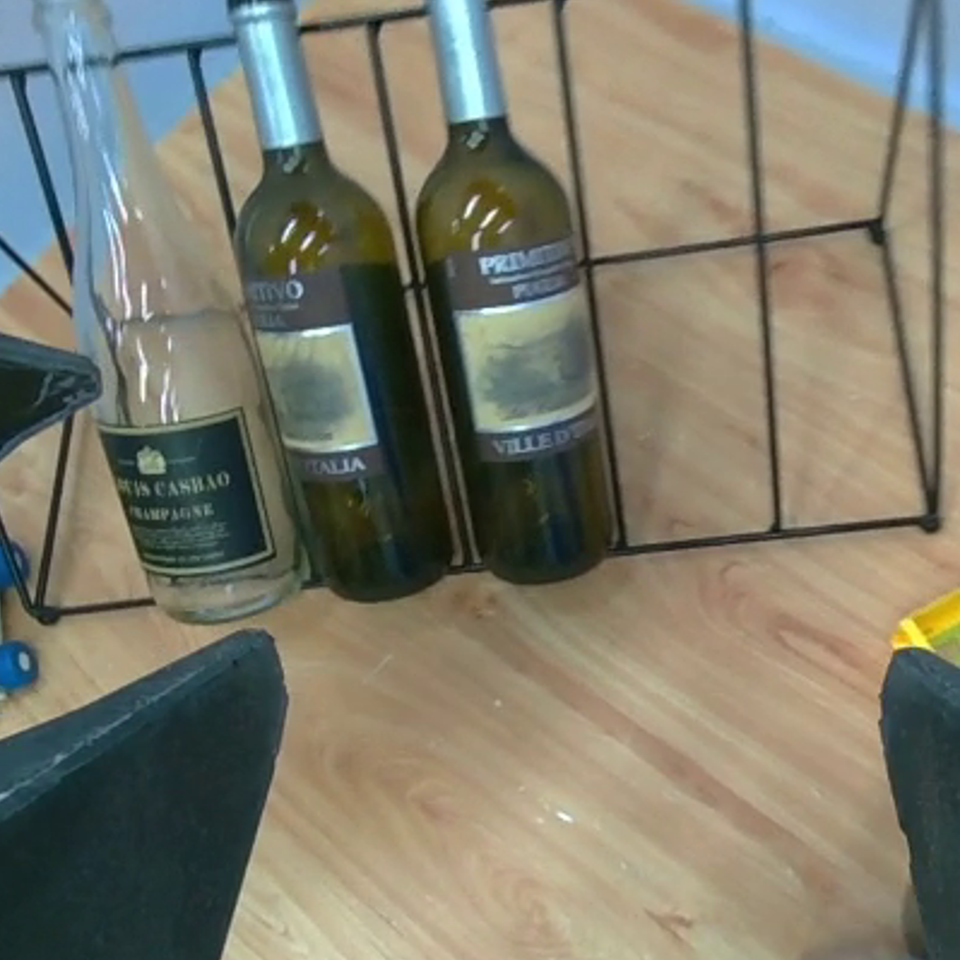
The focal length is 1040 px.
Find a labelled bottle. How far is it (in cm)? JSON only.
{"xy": [318, 263], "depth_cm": 46.4}
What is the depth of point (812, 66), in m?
0.696
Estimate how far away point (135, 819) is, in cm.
10.5
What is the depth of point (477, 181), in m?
0.460
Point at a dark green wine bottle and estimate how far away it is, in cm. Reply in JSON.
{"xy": [504, 268], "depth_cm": 45.9}
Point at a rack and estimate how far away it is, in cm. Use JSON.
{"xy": [929, 448], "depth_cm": 58.5}
